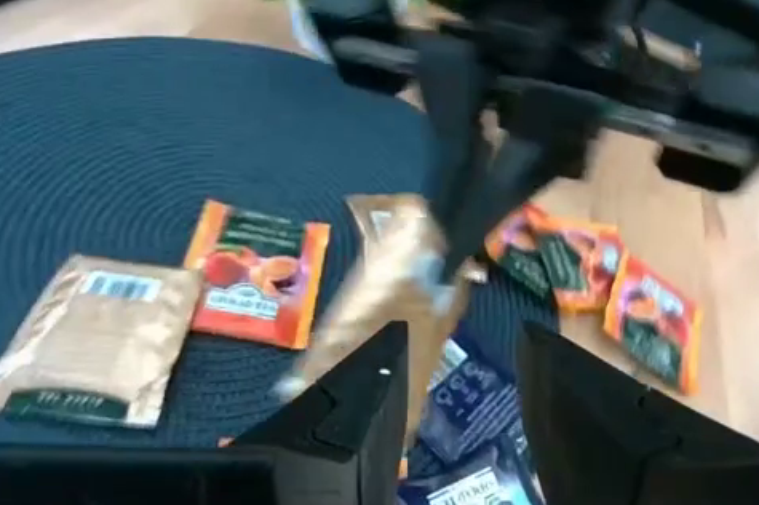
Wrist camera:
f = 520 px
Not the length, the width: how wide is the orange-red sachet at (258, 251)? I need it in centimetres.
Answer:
6.6
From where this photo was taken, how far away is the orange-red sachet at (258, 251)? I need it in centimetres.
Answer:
26.9
